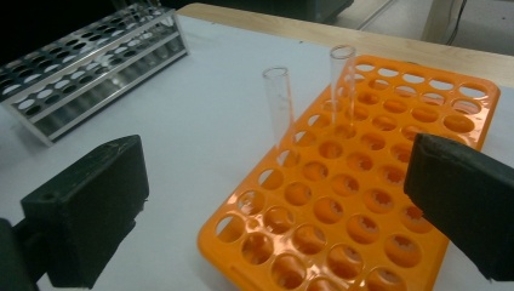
Input: the test tube at (341, 51) how wide
Tell me briefly.
Output: Looks like 16mm.
Input: Ranking the metal rack at (61, 81) and the test tube at (341, 51) by distance from the camera, which comes out farther? Tell me briefly.
Output: the metal rack
Input: What's the camera's distance to the orange rack at (318, 227)? Answer in a sentence.
Output: The orange rack at (318, 227) sits about 159mm away.
